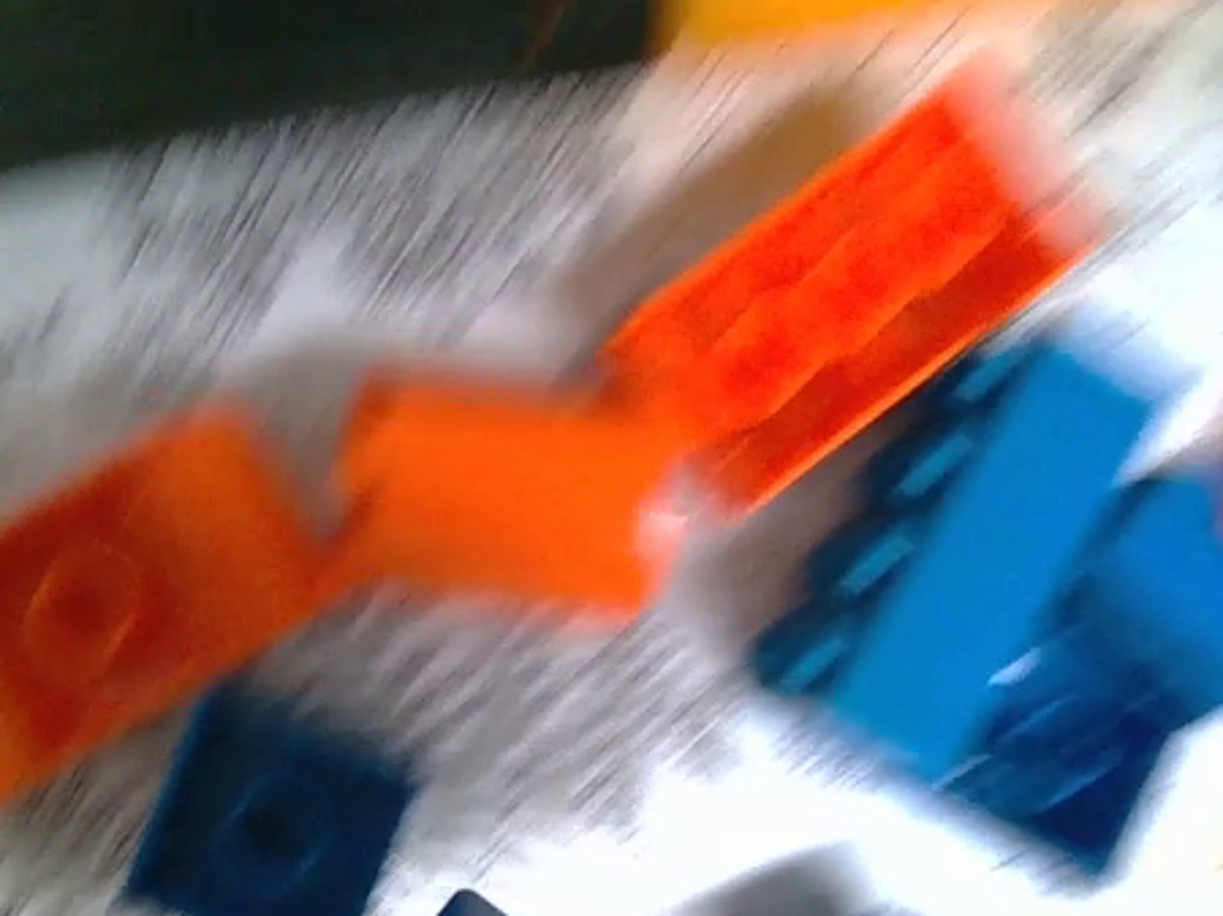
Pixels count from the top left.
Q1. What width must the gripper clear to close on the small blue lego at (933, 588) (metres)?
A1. ~0.03 metres

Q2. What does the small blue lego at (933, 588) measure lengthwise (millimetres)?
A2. ~58 millimetres

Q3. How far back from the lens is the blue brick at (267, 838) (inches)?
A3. ~6 inches

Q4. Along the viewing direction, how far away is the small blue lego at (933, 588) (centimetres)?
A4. ~14 centimetres

